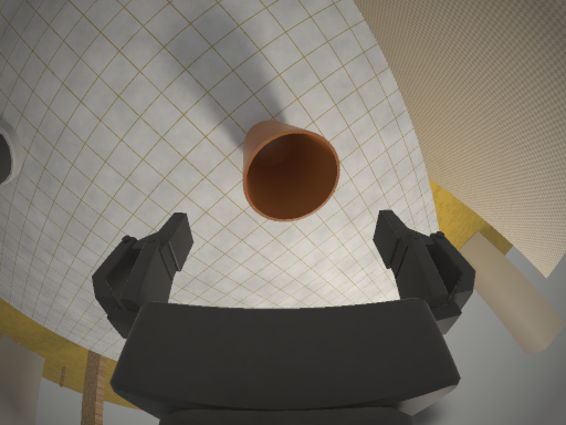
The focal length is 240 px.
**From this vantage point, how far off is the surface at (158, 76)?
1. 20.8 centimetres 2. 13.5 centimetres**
1

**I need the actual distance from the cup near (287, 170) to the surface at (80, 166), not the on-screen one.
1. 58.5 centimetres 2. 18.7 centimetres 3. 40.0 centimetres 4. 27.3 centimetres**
4

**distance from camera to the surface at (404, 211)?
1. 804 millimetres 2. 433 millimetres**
2

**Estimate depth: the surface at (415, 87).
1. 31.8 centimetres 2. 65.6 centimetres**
2

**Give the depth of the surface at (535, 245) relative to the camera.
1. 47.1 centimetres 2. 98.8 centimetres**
1

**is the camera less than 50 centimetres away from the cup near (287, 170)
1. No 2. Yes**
2

